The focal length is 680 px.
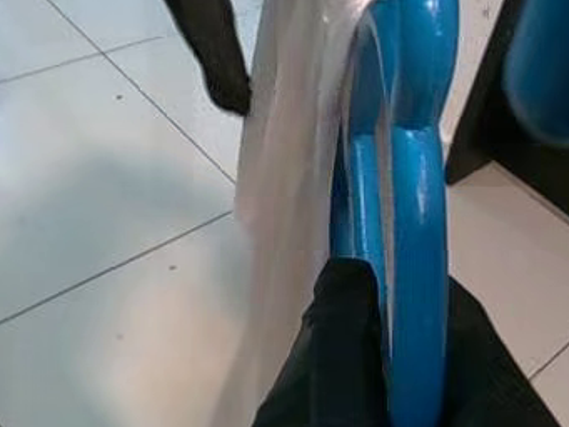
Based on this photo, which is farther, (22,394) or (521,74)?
(22,394)

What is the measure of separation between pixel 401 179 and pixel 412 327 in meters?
0.015

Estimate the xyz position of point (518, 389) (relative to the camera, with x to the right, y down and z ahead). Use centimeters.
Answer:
(2.4, 1.8, 6.9)

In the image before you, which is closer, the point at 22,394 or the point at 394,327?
the point at 394,327

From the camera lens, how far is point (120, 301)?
1.043 m

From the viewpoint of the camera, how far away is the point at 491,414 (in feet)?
0.213

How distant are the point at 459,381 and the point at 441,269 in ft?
0.041

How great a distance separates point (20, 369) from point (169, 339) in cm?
20.3

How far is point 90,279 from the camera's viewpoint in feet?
3.487

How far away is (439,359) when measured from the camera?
66 mm

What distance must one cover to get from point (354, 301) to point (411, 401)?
0.056ft

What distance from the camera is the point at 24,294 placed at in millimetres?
1032

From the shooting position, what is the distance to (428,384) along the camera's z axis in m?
0.065

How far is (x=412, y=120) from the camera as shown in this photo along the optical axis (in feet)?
0.243

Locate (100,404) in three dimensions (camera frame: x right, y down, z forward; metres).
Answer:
(-0.247, 0.258, 0.933)

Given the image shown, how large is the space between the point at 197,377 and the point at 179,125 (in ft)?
1.773

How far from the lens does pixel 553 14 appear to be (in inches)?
3.14

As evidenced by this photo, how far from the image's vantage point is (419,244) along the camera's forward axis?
6.6 cm

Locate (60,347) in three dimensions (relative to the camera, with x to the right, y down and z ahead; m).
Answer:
(-0.316, 0.190, 0.982)
